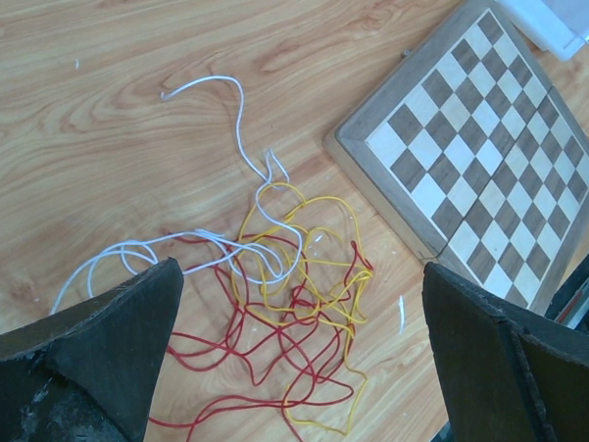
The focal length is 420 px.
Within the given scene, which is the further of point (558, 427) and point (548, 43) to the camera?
point (548, 43)

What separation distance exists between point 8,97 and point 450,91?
369 millimetres

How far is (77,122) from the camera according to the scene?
0.948 ft

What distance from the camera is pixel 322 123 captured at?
374mm

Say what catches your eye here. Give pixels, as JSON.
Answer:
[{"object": "tangled cables", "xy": [311, 310]}]

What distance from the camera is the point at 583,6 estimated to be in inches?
19.02

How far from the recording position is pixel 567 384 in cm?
6.8

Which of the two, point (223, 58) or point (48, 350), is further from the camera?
point (223, 58)

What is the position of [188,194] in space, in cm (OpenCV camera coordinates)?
(-7.8, -1.9, 31.4)

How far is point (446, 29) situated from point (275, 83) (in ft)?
0.652

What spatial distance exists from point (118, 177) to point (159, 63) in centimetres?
9.4

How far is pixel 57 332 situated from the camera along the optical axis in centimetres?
8.4

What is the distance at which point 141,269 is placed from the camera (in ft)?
0.961

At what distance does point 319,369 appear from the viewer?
1.112ft

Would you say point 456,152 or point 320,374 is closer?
point 320,374

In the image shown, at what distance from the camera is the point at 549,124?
478mm

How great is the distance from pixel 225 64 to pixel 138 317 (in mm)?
276

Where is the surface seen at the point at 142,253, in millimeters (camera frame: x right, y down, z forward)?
(-105, 22, 295)
